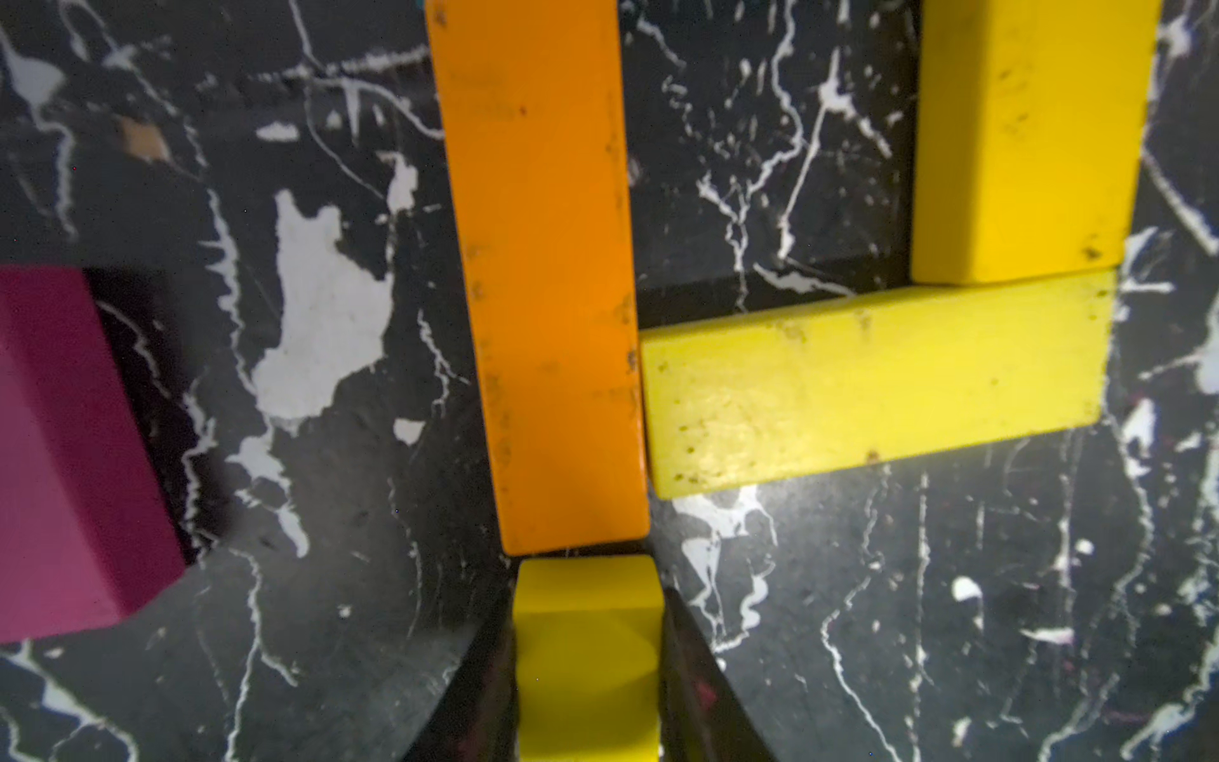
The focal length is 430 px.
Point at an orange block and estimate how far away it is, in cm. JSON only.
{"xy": [527, 67], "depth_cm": 6.4}
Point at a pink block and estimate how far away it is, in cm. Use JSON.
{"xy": [91, 554], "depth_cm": 7.4}
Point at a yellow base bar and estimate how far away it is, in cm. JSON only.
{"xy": [590, 604], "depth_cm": 8.0}
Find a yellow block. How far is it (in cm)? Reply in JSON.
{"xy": [1035, 72], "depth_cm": 6.7}
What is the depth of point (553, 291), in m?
0.071
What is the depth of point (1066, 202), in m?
0.072
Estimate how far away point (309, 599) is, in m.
0.094
